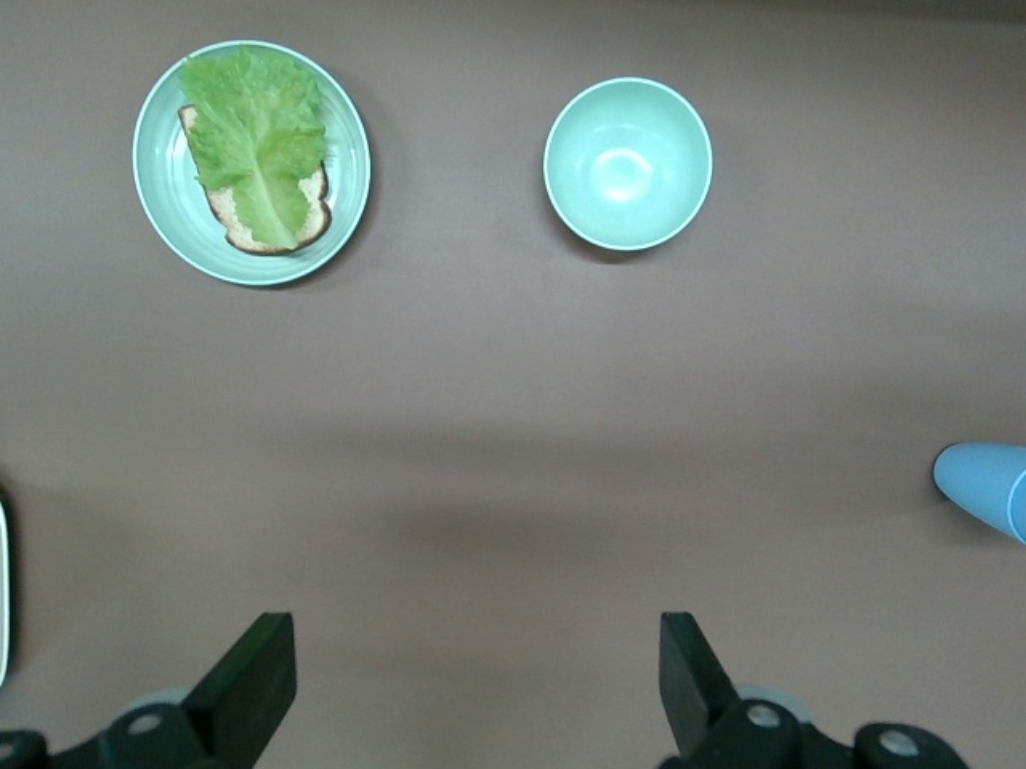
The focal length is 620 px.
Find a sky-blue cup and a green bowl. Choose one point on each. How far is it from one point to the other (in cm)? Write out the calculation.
Sky-blue cup: at (981, 476), depth ~ 50.0 cm
Green bowl: at (629, 151), depth ~ 53.5 cm
Offset across the image ~ 39.4 cm
Depth offset = 53.5 - 50.0 = 3.5 cm
Distance = sqrt(offset across the image**2 + depth offset**2) = sqrt(39.4**2 + 3.5**2) = 39.6 cm
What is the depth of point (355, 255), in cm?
55.4
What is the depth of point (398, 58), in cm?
53.3
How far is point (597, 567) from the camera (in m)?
0.594
